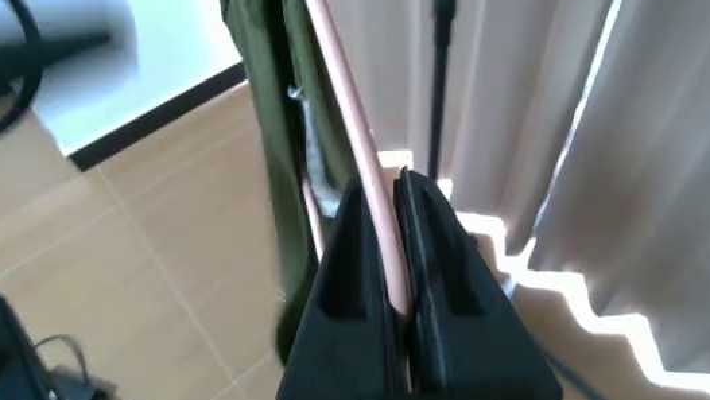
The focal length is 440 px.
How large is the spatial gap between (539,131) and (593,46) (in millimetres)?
201

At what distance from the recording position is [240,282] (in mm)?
1285

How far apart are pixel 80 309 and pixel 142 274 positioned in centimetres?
20.6

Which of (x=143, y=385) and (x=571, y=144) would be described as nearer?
(x=571, y=144)

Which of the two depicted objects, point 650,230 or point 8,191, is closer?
point 650,230

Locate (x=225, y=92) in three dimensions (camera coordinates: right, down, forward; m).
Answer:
(-0.527, -0.440, 1.794)

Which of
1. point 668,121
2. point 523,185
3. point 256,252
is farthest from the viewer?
point 256,252

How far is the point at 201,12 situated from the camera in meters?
1.614

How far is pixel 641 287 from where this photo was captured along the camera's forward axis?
0.870 metres

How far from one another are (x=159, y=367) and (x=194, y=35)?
1.175m

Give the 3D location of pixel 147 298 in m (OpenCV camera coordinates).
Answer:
(-0.620, 0.294, 1.312)

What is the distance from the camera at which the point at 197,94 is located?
5.832ft

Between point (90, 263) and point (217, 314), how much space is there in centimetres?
52.0

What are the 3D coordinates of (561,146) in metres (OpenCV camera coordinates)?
(0.370, -0.097, 0.781)

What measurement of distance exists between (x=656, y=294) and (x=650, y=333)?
0.507 ft

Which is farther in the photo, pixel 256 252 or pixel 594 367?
pixel 256 252

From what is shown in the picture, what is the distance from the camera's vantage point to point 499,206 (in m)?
1.046

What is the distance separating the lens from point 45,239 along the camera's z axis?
1.519 metres

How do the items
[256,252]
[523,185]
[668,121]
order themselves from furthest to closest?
1. [256,252]
2. [523,185]
3. [668,121]

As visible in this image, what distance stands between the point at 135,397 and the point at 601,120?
1.245 metres

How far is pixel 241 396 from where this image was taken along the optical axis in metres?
1.095

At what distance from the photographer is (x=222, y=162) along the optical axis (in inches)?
61.82

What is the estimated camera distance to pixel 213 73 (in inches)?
70.60
